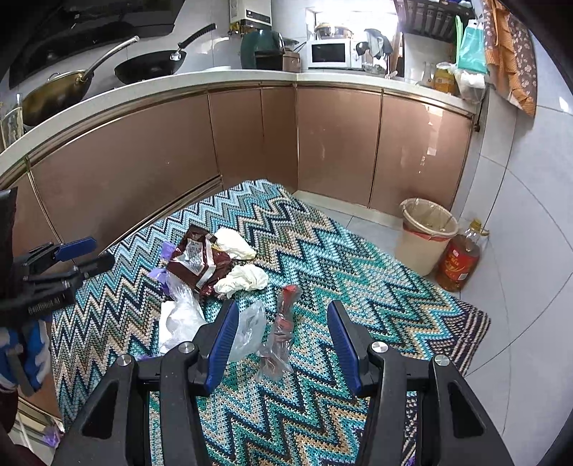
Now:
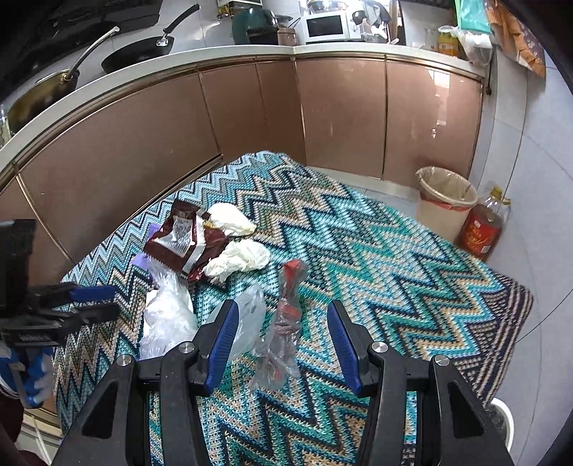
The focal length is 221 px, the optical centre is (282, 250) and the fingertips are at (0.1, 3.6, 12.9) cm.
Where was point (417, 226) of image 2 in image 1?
[391, 260]
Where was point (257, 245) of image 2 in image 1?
[258, 269]
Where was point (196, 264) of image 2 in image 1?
[207, 282]
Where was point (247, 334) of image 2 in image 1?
[253, 340]
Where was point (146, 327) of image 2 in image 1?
[164, 332]
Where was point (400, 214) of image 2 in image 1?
[378, 249]
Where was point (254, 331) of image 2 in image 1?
[258, 338]
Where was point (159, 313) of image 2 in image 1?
[181, 320]
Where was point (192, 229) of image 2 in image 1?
[203, 251]
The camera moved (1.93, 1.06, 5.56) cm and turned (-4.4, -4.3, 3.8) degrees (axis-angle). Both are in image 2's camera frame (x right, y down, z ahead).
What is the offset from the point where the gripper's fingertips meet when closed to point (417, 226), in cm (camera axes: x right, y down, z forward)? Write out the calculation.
Same point in image 1: (391, 260)
Lens distortion: too large to triangulate
Depth ≈ 23.7 cm
Right of the camera ≈ 16.8 cm
Down from the camera ≈ -2.9 cm
From the fingertips = (right, down, depth) - fingertips = (16.8, -2.9, 23.7) - (0.1, 3.6, 12.9) = (16.7, -6.5, 10.8) cm
Between the fingers? no
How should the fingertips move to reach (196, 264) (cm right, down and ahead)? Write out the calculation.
Same point in image 1: (207, 282)
Lens distortion: small
With the camera's turn undone = (207, 282) rotated by (4.4, 4.3, -3.8) degrees = (227, 269)
Shift in x = 227 - 196 = 31 px
Pixels from centre = 227 - 282 = -55 px
Depth = (focal length * move right - pixels from centre * move ahead) / shift = (221 * 1.93 - (-55) * 5.56) / 31 = (426.53 - (-305.8)) / 31 = 732.33 / 31 = 23.6 cm
Right of the camera ≈ -9.7 cm
Down from the camera ≈ 1.6 cm
From the fingertips = (right, down, depth) - fingertips = (-9.7, 1.6, 23.6) - (0.1, 3.6, 12.9) = (-9.8, -2.0, 10.7) cm
Between the fingers? no
